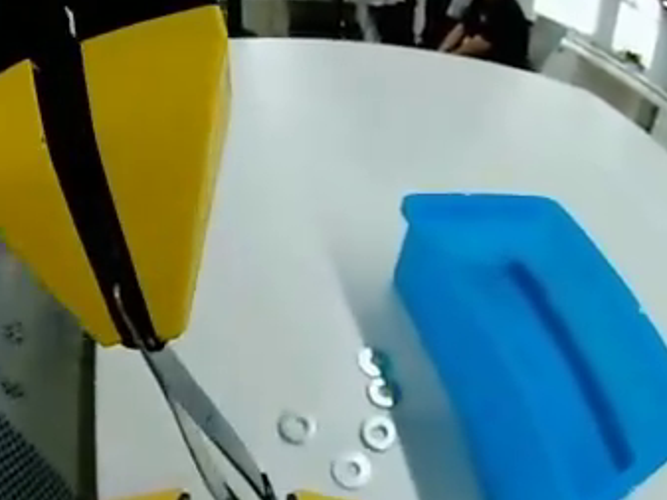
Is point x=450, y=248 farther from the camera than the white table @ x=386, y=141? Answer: No.
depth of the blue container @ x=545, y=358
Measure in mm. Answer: Approximately 215 mm.
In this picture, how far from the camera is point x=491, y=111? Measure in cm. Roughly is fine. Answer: Approximately 54 cm.
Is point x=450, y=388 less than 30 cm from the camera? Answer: Yes.
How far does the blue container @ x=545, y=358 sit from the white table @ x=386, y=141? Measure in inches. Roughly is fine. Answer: Approximately 10 in.
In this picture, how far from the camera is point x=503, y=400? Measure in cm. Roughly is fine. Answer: Approximately 15 cm.
